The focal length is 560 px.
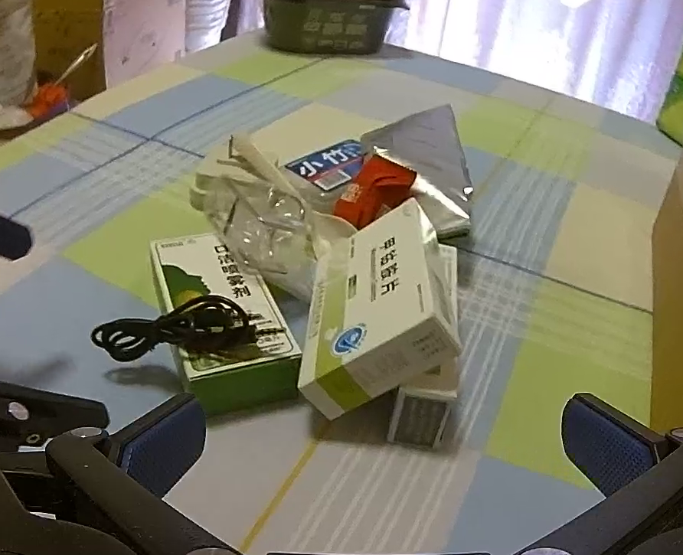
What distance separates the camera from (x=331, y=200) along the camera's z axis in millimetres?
407

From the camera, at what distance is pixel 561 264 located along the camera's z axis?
41.0 cm

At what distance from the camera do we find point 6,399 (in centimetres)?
15.7

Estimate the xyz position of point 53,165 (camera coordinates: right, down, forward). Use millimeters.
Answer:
(-254, -96, 453)

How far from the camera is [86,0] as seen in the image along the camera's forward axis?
1.085 m

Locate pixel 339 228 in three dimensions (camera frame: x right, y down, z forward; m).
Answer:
(-0.001, -0.032, 0.378)

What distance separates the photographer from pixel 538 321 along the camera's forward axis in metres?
0.356

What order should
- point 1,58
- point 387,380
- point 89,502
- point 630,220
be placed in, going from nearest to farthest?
1. point 89,502
2. point 387,380
3. point 630,220
4. point 1,58

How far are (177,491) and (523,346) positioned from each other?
215 millimetres

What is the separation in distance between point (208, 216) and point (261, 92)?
10.03 inches

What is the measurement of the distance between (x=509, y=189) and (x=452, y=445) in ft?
0.948

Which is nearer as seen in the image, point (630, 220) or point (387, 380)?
point (387, 380)

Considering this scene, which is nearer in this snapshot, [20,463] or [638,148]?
[20,463]

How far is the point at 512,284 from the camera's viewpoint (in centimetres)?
38.4

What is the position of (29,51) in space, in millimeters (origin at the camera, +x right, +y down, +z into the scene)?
(-698, -490, 1065)

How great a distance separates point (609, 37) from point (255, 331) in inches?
58.92

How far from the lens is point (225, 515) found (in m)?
0.230

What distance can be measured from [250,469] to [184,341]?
0.220 feet

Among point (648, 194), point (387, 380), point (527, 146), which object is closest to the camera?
point (387, 380)

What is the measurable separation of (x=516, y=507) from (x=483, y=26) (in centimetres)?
156.8

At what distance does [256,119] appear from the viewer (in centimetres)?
55.5

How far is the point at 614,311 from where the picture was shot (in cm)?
37.0

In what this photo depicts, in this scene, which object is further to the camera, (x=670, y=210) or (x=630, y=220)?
(x=630, y=220)
